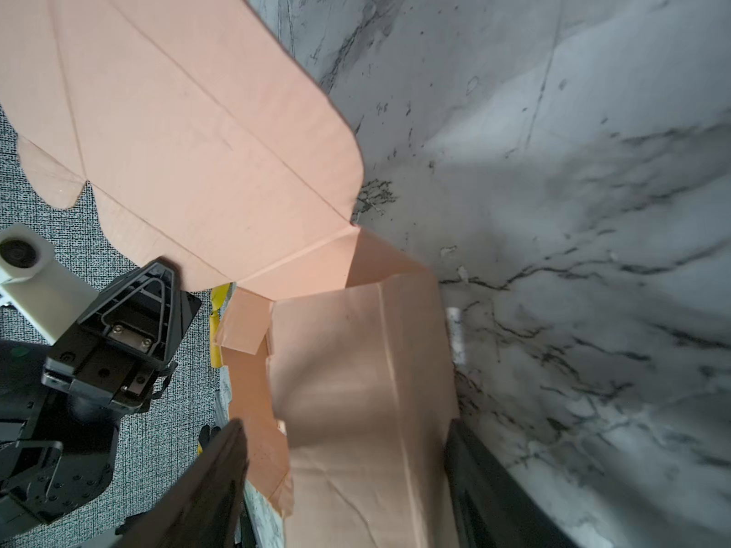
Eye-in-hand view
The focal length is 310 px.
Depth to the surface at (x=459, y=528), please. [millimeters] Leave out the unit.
89
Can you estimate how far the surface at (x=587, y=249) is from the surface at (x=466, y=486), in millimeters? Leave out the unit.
68
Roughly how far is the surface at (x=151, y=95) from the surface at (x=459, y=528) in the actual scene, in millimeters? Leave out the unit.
148
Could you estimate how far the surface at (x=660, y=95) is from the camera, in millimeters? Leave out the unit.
75
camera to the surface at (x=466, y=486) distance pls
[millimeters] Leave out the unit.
83
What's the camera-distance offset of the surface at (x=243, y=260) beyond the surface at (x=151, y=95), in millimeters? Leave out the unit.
69
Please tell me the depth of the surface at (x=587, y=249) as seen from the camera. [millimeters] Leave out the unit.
88
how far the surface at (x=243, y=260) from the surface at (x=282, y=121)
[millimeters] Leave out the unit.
92
